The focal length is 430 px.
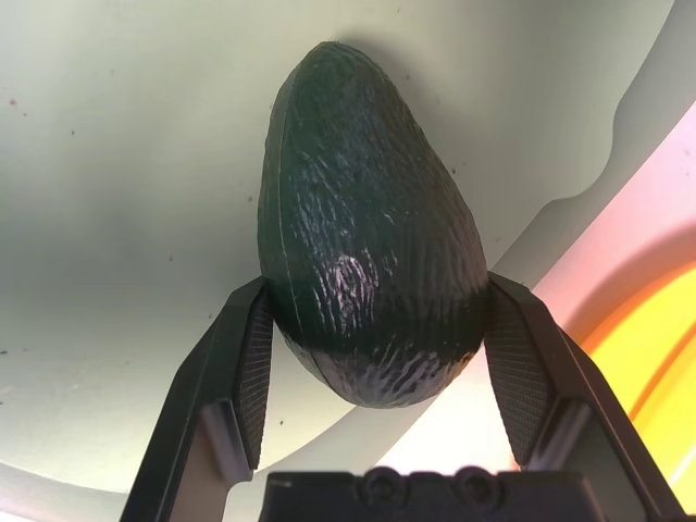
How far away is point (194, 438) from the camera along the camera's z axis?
0.238 ft

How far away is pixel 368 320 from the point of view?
9.6cm

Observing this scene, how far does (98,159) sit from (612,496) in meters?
0.147

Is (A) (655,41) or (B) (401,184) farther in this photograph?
(A) (655,41)

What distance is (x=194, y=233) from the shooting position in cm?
13.7

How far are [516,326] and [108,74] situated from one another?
0.128m

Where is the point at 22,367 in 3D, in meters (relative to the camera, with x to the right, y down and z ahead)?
(-0.105, 0.035, 0.139)

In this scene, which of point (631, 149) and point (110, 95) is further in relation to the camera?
point (631, 149)

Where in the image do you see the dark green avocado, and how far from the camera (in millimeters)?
(370, 272), 94 millimeters

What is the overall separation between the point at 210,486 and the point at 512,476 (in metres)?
0.052

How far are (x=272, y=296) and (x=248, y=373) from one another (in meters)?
0.024

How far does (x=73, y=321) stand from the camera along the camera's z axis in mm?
138

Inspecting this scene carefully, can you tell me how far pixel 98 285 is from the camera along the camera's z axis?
136mm

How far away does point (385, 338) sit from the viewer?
3.85 inches

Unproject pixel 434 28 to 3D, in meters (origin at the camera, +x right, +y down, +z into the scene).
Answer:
(0.029, -0.072, 0.133)

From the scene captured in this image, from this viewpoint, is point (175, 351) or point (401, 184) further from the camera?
point (175, 351)

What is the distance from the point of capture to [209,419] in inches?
3.09

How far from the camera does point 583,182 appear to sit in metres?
0.158
